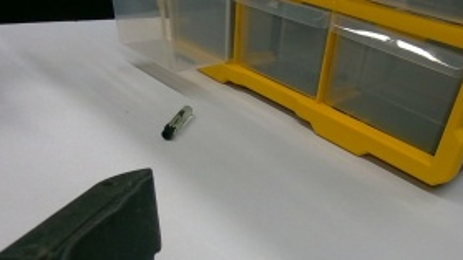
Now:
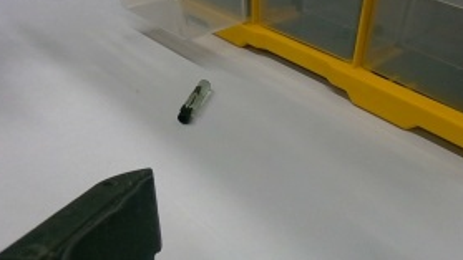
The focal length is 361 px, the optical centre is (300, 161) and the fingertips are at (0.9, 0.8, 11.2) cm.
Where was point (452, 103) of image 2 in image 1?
[396, 134]
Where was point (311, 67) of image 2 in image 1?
[281, 101]
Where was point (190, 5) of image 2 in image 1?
[179, 46]
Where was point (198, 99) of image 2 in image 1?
[181, 121]
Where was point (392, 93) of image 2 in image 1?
[347, 124]
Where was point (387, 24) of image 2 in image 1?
[349, 72]
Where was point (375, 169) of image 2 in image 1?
[329, 185]
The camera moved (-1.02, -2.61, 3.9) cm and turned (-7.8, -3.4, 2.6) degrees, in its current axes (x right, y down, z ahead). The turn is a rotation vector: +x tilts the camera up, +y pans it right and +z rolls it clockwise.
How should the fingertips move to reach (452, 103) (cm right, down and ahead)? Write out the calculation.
Match in image 1: (396, 134)
Lens distortion: small
Without the rotation = (396, 134) rotated by (7.8, 3.4, -2.6) degrees = (419, 78)
Disparity in x = 419 - 452 = -33 px
Pixels from centre = 419 - 300 = 119 px
Depth = (focal length * move right - pixels from centre * move ahead) / disparity = (361 * (-1.02) - 119 * 3.9) / (-33) = (-368.22 - 464.1) / (-33) = -832.32 / (-33) = 25.2 cm
Right of the camera = (x - centre x) * depth / focal length = (452 - 300) * 25.2 / 361 = 10.6 cm
Down from the camera = (y - centre y) * depth / focal length = (103 - 161) * 25.2 / 361 = -4.0 cm
From the fingertips = (right, down, depth) - fingertips = (10.6, -4.0, 25.2) - (0.9, 0.8, 11.2) = (9.7, -4.8, 14.0) cm
Would closing now pinch that exact spot? no
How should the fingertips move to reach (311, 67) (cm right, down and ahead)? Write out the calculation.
Match in image 1: (281, 101)
Lens distortion: small
Without the rotation = (281, 101) rotated by (7.8, 3.4, -2.6) degrees = (298, 50)
Disparity in y = 50 - 67 = -17 px
Pixels from centre = 50 - 161 = -111 px
Depth = (focal length * move down - pixels from centre * move ahead) / disparity = (361 * (-2.61) - (-111) * 3.9) / (-17) = (-942.21 - (-432.9)) / (-17) = -509.31 / (-17) = 30.0 cm
Right of the camera = (x - centre x) * depth / focal length = (311 - 300) * 30.0 / 361 = 0.9 cm
Down from the camera = (y - centre y) * depth / focal length = (67 - 161) * 30.0 / 361 = -7.8 cm
From the fingertips = (right, down, depth) - fingertips = (0.9, -7.8, 30.0) - (0.9, 0.8, 11.2) = (0.0, -8.6, 18.8) cm
Would closing now pinch that exact spot? no
